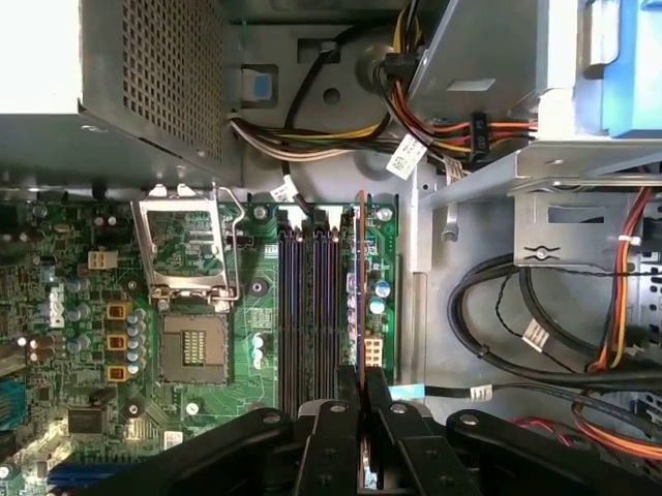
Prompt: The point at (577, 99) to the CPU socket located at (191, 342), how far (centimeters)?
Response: 22.2

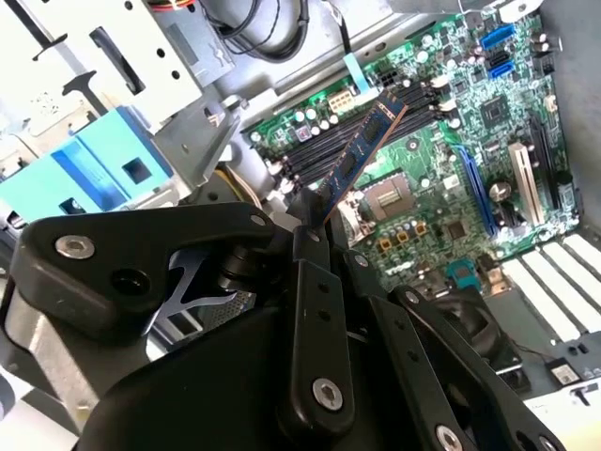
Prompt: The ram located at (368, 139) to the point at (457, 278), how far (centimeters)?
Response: 29.3

